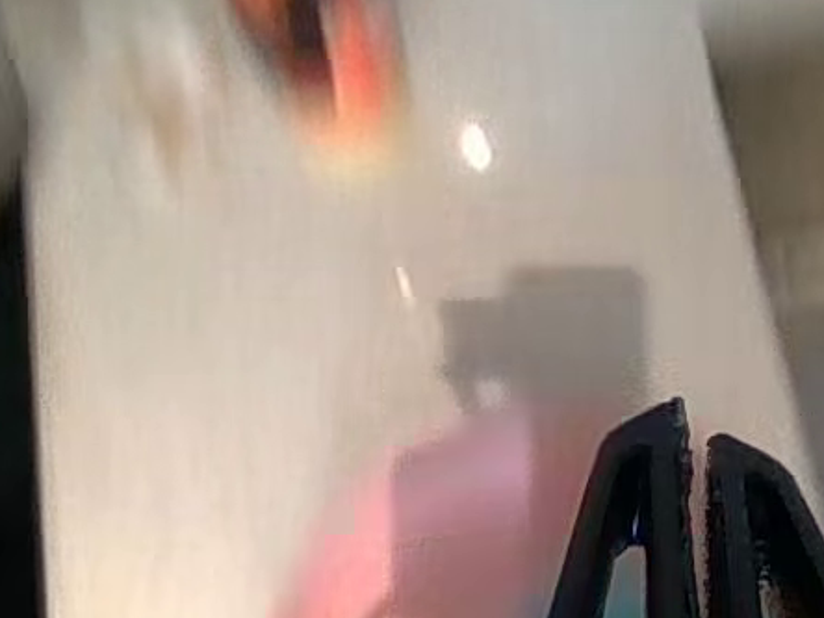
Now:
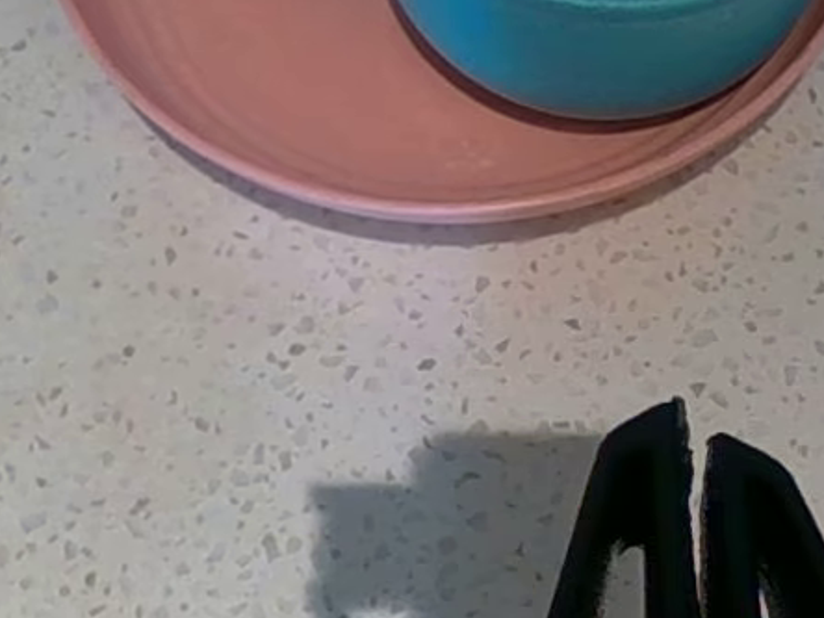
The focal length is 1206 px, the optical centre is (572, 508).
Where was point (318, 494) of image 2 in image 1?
out of view
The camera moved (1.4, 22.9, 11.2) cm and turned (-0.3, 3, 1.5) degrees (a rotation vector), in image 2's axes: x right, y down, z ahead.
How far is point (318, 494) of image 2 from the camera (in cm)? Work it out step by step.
Match in image 1: out of view, so can't triangulate
Estimated depth ≈ 27.0 cm
